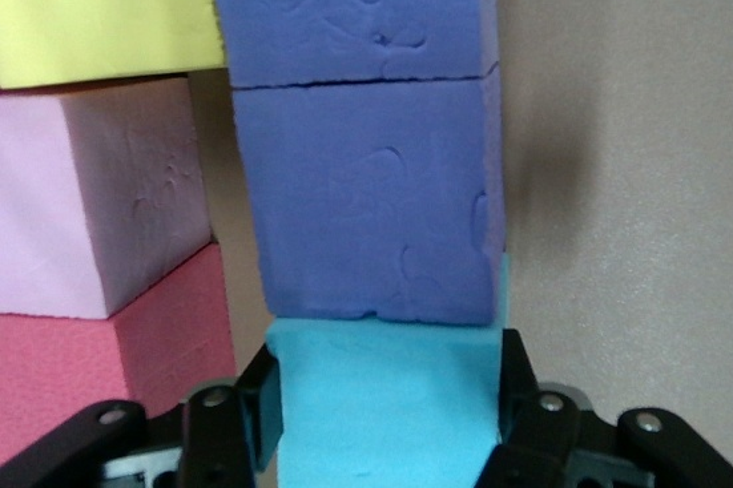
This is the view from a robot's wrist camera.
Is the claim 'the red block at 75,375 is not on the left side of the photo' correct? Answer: no
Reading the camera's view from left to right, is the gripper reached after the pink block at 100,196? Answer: yes
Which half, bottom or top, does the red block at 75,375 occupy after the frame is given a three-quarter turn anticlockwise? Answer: top
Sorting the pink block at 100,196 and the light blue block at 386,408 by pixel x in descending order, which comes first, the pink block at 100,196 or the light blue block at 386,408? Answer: the light blue block
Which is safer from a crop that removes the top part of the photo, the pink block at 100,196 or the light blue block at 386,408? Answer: the light blue block
